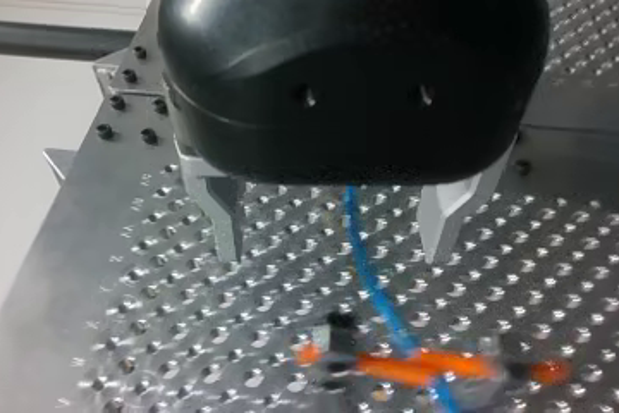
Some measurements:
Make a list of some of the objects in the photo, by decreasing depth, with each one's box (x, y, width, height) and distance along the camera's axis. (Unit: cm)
- blue cable: [344, 186, 115, 227]; 25.8 cm
- orange and black clamp: [296, 344, 201, 43]; 24.9 cm

